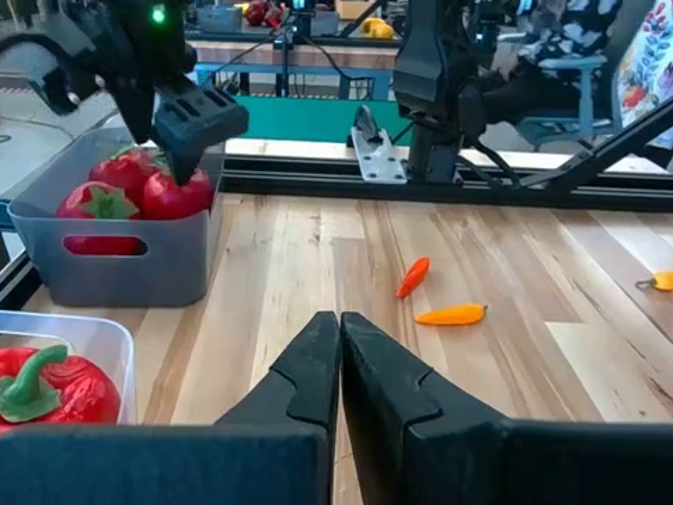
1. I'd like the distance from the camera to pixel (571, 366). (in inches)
About 13.0 inches.
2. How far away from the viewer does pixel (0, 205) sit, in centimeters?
About 36.7 centimeters.
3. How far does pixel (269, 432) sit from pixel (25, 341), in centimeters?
About 23.0 centimeters.
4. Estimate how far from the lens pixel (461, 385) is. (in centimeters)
About 30.6 centimeters.
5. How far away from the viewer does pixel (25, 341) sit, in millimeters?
About 209 millimeters.
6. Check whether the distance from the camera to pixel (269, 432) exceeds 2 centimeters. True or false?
True.
